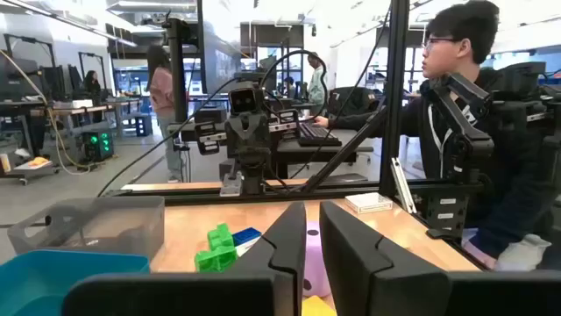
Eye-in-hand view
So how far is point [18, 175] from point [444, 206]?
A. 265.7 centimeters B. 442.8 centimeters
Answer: B. 442.8 centimeters
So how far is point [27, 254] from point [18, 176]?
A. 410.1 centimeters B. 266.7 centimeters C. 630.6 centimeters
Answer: A. 410.1 centimeters
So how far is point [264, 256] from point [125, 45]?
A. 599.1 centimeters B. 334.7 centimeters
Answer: A. 599.1 centimeters
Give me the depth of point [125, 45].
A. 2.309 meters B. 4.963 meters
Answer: B. 4.963 meters
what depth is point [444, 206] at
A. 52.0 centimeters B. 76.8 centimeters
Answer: B. 76.8 centimeters
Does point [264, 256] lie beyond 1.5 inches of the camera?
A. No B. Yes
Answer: B. Yes
